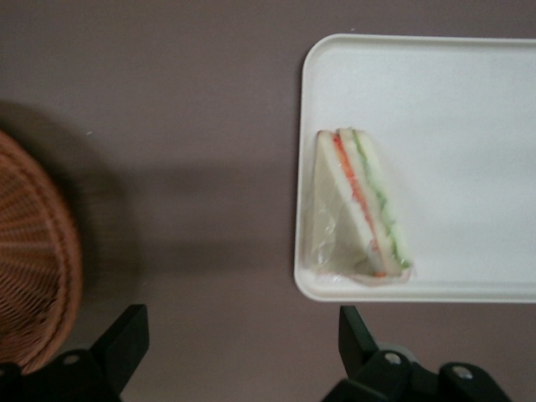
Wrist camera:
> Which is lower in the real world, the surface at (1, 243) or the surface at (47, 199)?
surface at (1, 243)
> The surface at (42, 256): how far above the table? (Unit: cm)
1.6
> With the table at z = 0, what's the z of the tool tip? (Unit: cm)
18.3
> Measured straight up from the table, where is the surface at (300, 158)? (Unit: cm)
0.0
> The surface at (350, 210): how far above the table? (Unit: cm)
7.2
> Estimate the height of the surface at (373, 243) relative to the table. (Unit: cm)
9.6
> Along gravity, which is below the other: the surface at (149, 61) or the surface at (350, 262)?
surface at (149, 61)
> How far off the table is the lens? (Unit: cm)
33.0
